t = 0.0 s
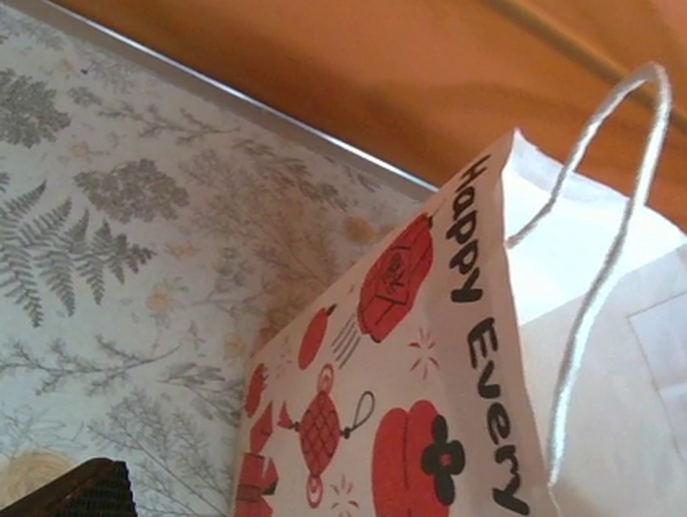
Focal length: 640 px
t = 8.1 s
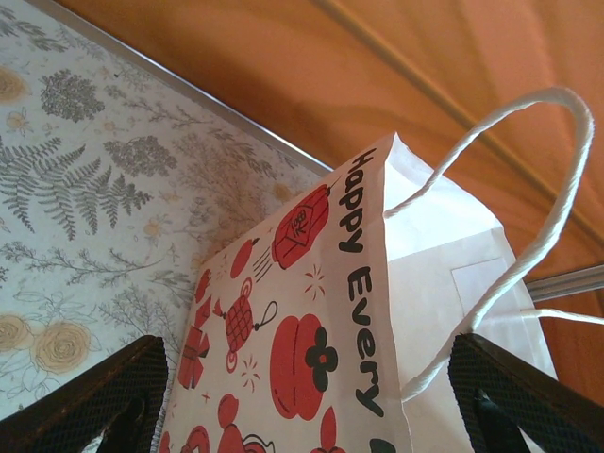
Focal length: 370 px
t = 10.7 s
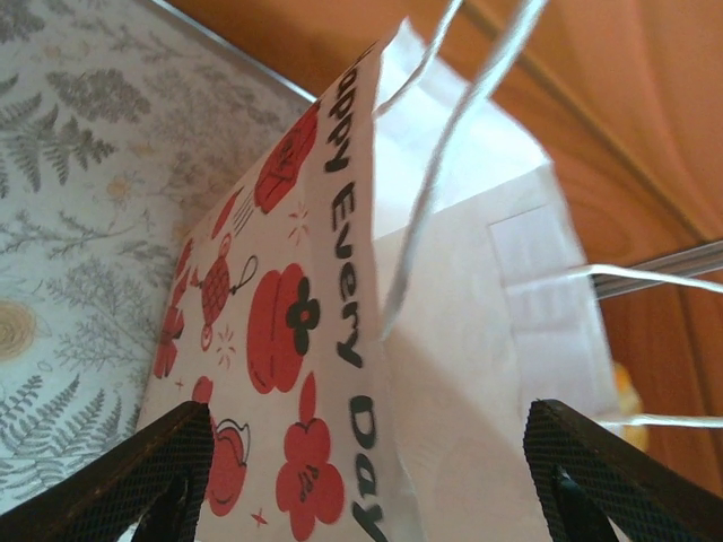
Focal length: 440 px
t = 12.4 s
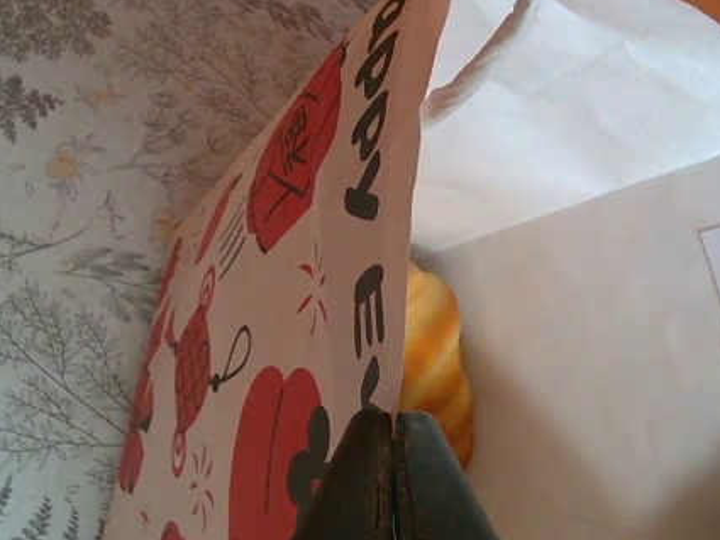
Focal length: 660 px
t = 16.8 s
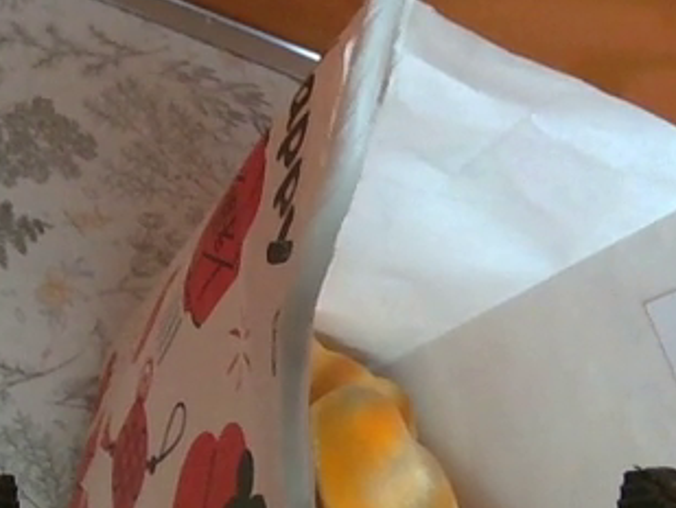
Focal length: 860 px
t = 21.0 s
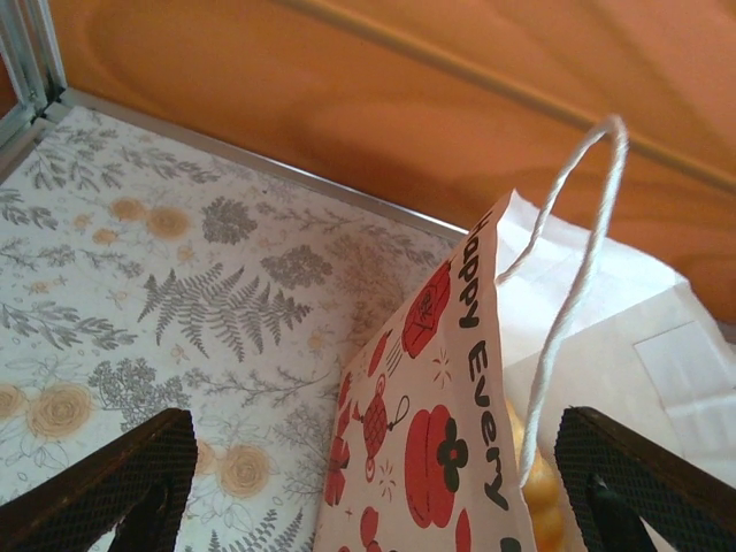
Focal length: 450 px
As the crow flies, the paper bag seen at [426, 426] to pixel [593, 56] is 386 mm.
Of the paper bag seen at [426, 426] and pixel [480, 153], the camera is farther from pixel [480, 153].
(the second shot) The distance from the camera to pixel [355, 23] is 415 mm.
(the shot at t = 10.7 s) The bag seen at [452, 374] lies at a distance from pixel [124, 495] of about 243 mm.
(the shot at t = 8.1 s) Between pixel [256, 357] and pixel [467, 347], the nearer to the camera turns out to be pixel [467, 347].
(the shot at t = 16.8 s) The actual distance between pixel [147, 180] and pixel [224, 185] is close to 43 mm.
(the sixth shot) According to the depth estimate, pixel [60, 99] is 513 mm from the camera.
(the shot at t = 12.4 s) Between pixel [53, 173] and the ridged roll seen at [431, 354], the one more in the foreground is the ridged roll seen at [431, 354].
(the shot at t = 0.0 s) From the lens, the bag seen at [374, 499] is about 253 mm away.
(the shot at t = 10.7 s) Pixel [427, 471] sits 275 mm from the camera.
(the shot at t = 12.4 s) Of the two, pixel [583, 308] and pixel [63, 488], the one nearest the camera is pixel [583, 308].
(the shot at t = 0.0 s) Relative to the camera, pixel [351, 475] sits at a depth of 272 mm.
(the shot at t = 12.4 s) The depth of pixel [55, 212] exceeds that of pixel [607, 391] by 81 mm.
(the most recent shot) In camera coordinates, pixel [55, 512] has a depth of 56 mm.
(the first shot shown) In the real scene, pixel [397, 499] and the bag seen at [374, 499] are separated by 17 mm, point to point.
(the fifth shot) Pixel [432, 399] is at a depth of 350 mm.
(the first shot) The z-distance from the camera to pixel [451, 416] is 220 mm.
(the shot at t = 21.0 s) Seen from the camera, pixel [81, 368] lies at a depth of 357 mm.
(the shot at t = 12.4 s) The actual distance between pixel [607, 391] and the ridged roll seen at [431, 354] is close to 66 mm.
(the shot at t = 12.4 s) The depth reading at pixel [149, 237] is 343 mm.
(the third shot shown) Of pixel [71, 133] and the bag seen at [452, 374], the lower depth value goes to the bag seen at [452, 374].
